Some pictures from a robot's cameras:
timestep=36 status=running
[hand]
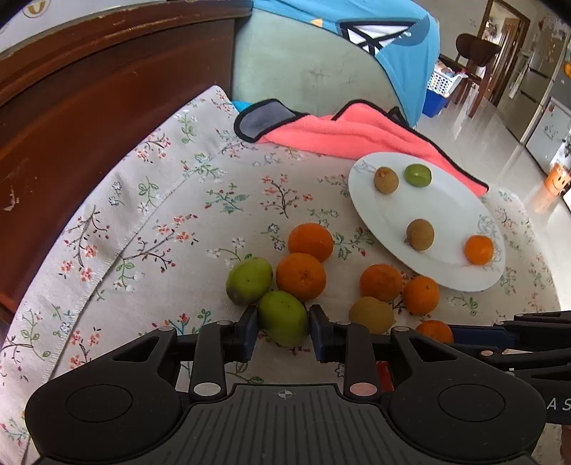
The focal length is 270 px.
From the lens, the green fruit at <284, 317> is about 144 mm away.
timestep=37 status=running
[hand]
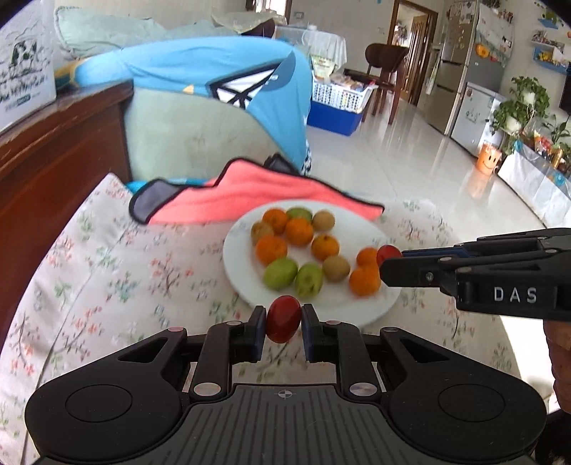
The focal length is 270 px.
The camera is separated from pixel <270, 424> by 49 mm.
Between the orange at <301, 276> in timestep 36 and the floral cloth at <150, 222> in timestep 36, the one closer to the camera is the orange.
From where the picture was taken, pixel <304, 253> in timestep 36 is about 181 mm away.
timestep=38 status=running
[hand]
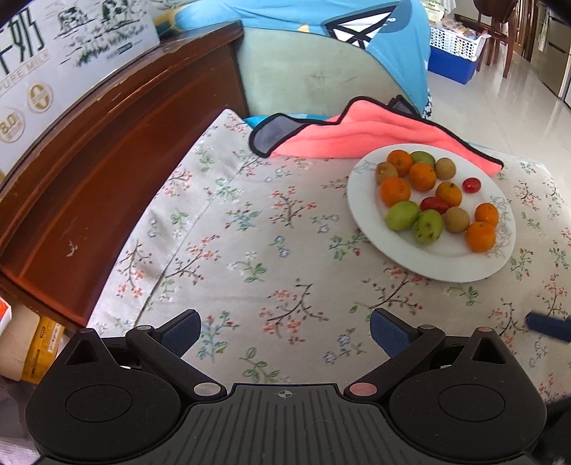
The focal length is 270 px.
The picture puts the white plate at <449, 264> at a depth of 215 mm.
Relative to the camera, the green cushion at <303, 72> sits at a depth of 366 mm.
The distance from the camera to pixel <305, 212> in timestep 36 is 241 mm.
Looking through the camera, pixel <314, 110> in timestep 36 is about 399 mm away.
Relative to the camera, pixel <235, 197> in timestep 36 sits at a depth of 243 mm.
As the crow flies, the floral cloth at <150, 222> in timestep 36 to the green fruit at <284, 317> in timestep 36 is 151 mm.
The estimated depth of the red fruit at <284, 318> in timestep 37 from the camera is 128 mm.
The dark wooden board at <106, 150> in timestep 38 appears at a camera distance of 214 mm.
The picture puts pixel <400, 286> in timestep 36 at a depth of 182 mm.
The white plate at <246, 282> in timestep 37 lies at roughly 257 mm from the camera.
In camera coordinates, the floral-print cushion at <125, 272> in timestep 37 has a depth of 261 mm.
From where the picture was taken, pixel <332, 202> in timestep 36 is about 257 mm away.
